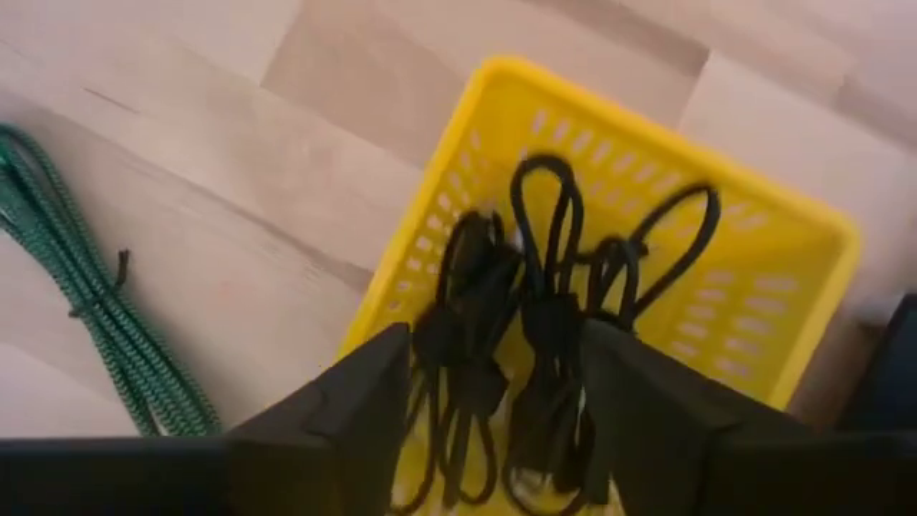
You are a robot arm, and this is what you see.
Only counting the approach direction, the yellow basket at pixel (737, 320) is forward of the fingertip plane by 3.9 cm.
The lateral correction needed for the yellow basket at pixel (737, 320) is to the right.
